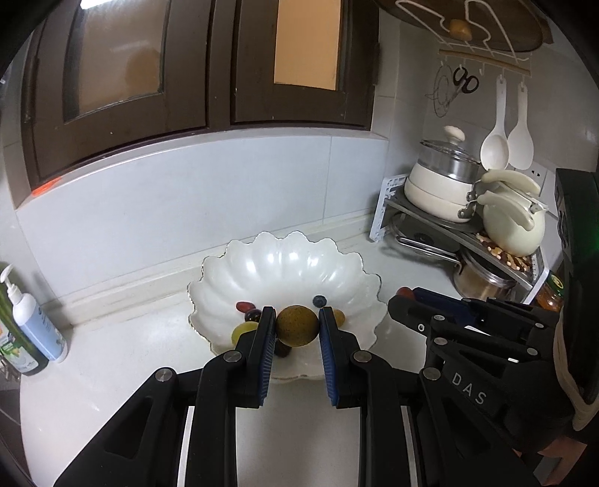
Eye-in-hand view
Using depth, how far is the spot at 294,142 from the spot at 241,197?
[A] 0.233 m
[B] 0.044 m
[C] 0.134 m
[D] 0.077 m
C
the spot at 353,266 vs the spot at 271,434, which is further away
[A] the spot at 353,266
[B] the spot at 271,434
A
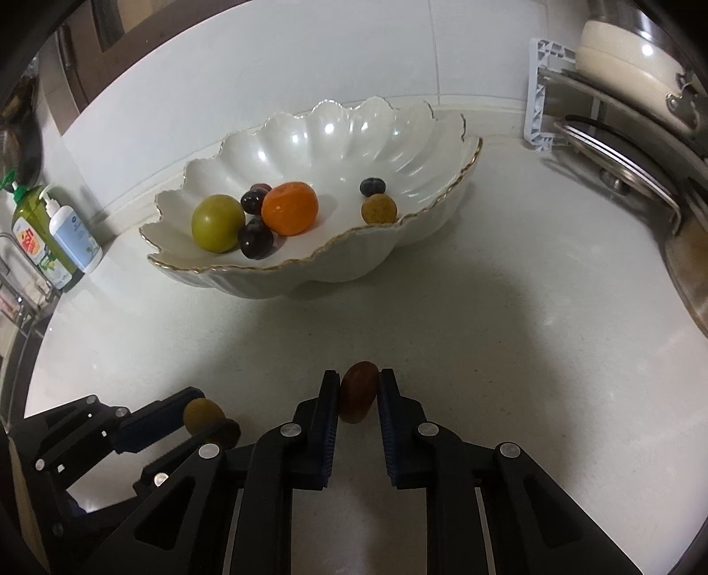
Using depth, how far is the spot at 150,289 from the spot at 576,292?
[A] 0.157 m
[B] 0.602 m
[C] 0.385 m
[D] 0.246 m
C
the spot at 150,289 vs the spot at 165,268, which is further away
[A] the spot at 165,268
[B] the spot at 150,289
B
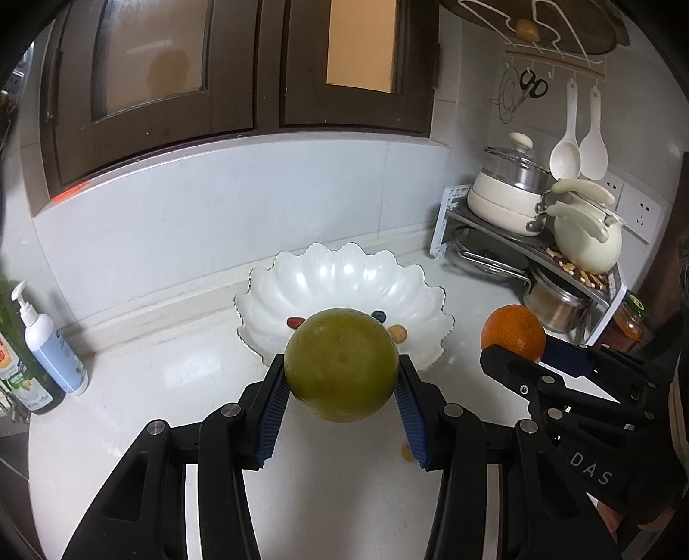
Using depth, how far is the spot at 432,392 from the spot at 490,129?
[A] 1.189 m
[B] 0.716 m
B
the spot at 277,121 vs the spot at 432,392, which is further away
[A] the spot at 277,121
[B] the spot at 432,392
A
